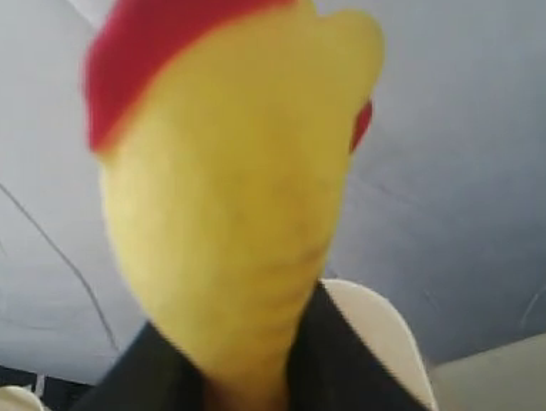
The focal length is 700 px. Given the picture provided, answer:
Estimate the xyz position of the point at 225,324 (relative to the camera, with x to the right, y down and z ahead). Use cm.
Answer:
(-0.6, 1.4, 8.7)

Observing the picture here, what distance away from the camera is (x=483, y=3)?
0.392 meters

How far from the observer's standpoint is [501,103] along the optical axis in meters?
0.447

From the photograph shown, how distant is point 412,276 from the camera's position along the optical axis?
1.928 ft

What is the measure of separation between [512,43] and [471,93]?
0.133 ft

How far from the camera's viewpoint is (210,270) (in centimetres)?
8.3

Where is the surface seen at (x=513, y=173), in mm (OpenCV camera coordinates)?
(166, -23, 495)

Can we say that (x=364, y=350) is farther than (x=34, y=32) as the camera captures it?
No

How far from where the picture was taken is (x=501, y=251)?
563mm

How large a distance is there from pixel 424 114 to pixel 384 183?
0.219 ft

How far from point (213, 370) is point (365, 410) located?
0.022 meters

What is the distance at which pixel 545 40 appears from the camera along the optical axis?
0.411 metres

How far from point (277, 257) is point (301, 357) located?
0.052 feet

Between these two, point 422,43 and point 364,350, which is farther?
point 422,43

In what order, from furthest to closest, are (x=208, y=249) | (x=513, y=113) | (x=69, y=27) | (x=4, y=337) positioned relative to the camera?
(x=4, y=337), (x=513, y=113), (x=69, y=27), (x=208, y=249)

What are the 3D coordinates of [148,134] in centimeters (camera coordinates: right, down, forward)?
(-1.5, -0.8, 8.3)

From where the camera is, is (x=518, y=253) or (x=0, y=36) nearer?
(x=0, y=36)

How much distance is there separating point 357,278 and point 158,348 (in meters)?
0.506

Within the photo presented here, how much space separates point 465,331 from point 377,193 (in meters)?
0.212

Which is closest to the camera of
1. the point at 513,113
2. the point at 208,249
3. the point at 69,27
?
the point at 208,249

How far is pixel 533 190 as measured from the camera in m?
0.508

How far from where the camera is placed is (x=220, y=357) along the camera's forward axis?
9.0 cm

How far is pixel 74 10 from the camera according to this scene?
38.8 centimetres
